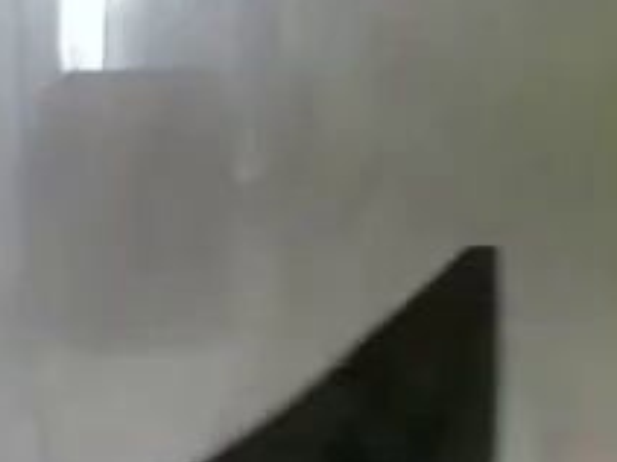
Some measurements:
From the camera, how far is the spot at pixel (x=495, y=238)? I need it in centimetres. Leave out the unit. 13.6
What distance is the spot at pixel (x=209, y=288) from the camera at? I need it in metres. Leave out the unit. 0.140
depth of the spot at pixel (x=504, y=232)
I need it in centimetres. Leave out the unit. 13.5
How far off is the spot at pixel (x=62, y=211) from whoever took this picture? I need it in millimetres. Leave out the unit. 139
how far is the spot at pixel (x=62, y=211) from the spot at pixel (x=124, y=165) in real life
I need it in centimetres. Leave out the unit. 1.1
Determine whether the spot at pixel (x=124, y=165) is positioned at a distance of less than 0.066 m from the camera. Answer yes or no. No
